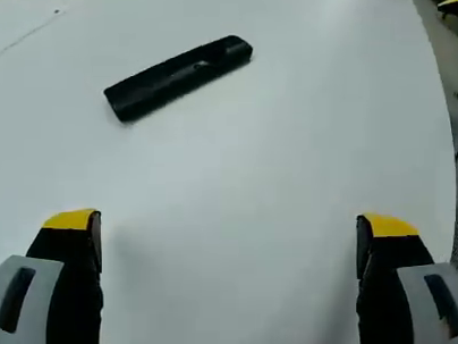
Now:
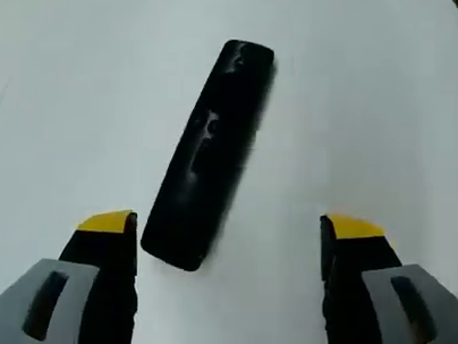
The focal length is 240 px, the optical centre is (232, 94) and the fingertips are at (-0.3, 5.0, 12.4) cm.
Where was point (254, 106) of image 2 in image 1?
[220, 71]
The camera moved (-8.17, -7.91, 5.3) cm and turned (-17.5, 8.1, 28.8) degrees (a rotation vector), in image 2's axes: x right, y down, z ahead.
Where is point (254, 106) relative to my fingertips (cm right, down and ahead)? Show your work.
Same point in image 1: (220, 71)
Lens distortion: small
Corrected for the turn = (220, 71) rotated by (17.5, -8.1, -28.8) degrees = (155, 13)
Parallax in x = 155 − 254 = -99 px
Pixels from centre = 155 − 232 = -77 px
Depth = (focal length × move right − pixels from centre × move ahead) ÷ parallax = (240 × (-8.17) − (-77) × 5.3) ÷ (-99) = (-1960.8 − (-408.1)) ÷ (-99) = -1552.7 ÷ (-99) = 15.7 cm
Right of the camera = (x − centre x) × depth ÷ focal length = (254 − 232) × 15.7 ÷ 240 = 1.4 cm
Down from the camera = (y − centre y) × depth ÷ focal length = (106 − 94) × 15.7 ÷ 240 = 0.8 cm
Offset = (right, down, depth) − fingertips = (1.4, 0.8, 15.7) − (-0.3, 5.0, 12.4) = (1.7, -4.2, 3.3) cm
Between the fingers? no
